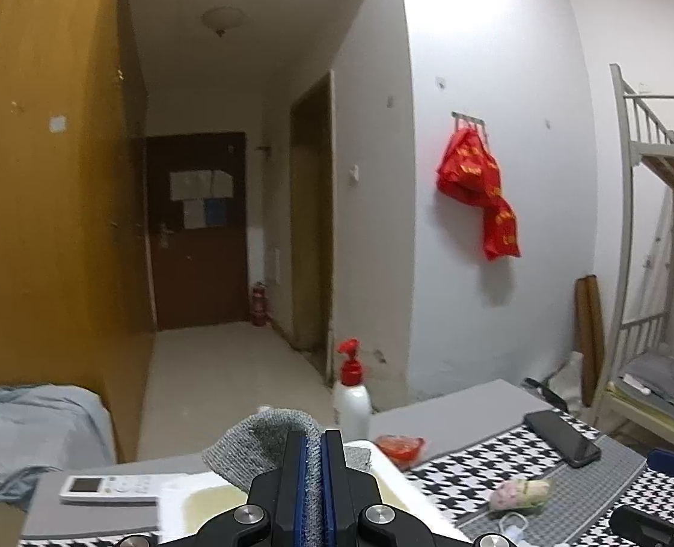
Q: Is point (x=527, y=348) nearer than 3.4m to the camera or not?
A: Yes.
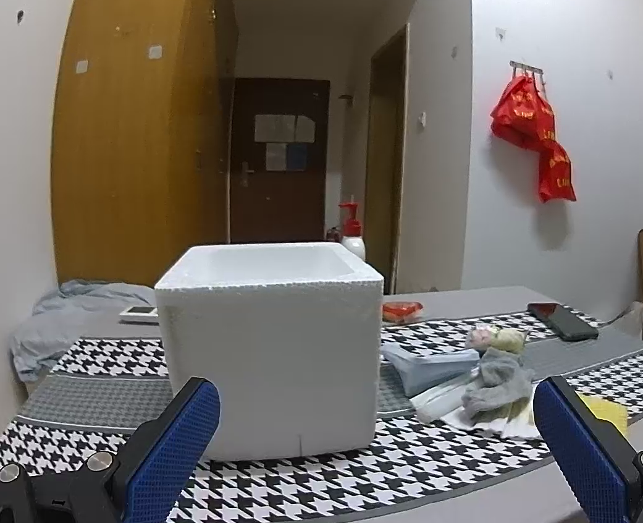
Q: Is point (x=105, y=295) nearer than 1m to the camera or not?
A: No.
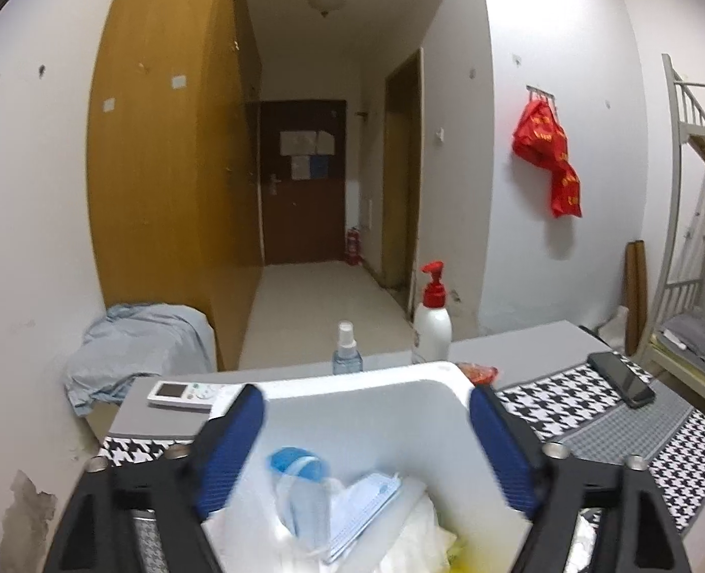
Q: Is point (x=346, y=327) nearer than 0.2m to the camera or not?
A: No.
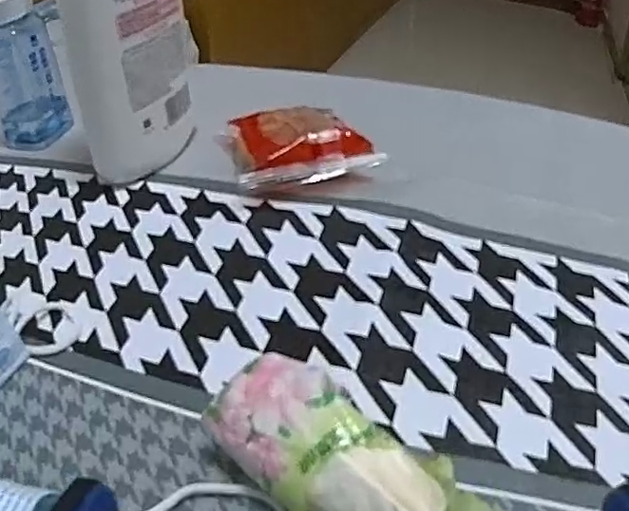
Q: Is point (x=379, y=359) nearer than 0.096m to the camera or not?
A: No.
